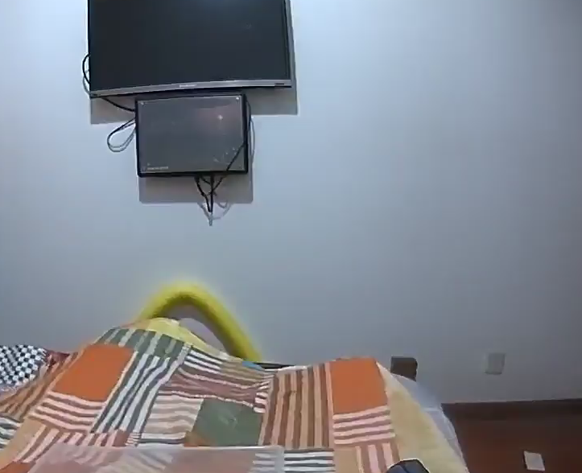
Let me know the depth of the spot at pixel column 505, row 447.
1679 mm

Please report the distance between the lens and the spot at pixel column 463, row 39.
1793 mm

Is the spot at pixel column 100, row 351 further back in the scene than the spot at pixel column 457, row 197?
no

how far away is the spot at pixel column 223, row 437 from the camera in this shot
732 mm

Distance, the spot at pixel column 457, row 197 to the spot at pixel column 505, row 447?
958 mm

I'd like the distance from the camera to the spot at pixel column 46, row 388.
821 mm

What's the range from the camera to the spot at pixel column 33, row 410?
756 mm

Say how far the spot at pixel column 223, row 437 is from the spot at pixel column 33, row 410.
353 mm

